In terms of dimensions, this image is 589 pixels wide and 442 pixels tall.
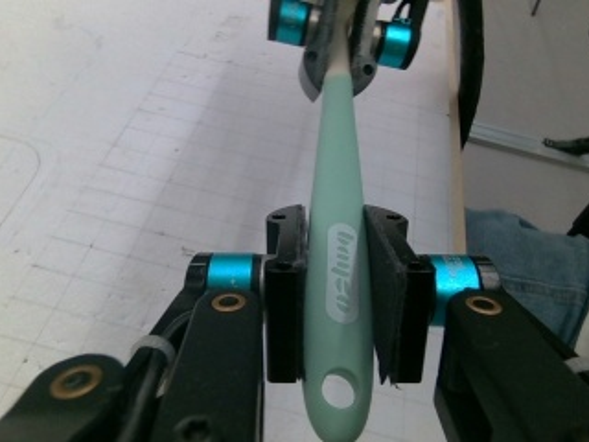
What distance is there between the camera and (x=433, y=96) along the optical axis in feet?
1.155

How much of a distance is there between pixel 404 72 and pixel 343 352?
1.112 feet

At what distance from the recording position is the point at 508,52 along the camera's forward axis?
5.181 ft

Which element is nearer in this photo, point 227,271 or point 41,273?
point 227,271

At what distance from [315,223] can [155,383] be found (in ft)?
0.186

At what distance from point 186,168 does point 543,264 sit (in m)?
0.311

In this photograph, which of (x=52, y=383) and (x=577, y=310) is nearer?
(x=52, y=383)

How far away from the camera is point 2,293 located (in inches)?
8.32

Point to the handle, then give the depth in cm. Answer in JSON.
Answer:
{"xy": [337, 185], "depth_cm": 11.2}

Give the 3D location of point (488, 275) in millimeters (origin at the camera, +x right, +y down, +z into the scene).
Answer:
(39, 11, 80)

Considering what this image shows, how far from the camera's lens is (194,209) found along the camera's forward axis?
256 mm

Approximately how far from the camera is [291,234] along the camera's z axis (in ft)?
0.303

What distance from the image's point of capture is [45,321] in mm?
206

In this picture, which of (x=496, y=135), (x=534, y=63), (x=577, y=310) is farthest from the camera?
(x=534, y=63)

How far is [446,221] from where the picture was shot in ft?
0.900

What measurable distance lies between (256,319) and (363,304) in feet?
0.105

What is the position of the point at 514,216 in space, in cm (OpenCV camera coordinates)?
(22.4, -0.5, 40.4)

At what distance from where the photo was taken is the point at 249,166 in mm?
281
